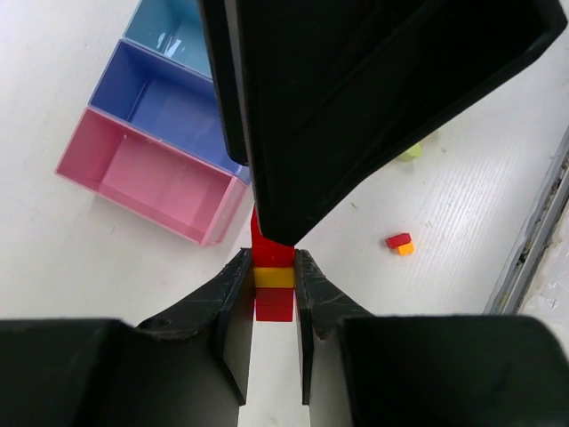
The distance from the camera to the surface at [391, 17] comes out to 7 centimetres.
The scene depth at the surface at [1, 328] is 3 centimetres.
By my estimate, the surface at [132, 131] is 35 centimetres from the camera.
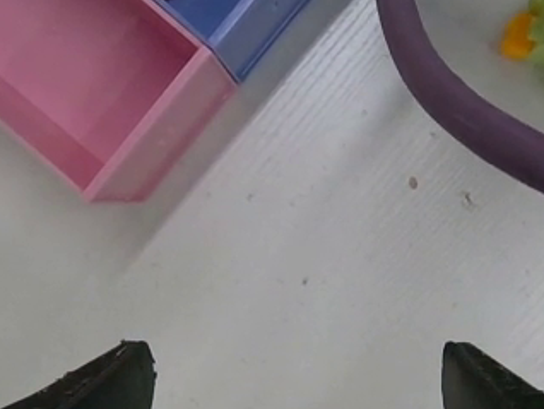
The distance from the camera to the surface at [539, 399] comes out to 10 centimetres.
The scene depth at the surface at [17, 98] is 32 centimetres.
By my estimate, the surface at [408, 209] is 32 centimetres from the camera.
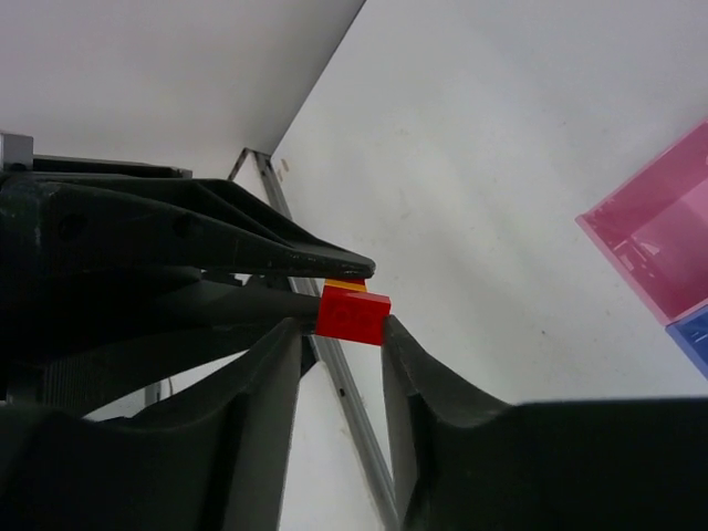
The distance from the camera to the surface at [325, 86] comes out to 59 centimetres.
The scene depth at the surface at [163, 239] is 13 centimetres.
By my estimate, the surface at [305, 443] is 54 centimetres from the camera.
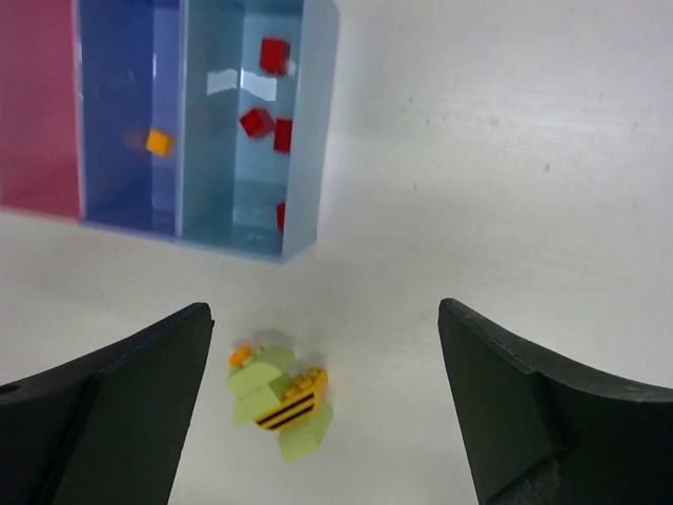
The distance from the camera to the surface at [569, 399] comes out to 6 centimetres.
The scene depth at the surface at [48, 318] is 40 centimetres.
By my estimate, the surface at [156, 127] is 33 centimetres from the camera.
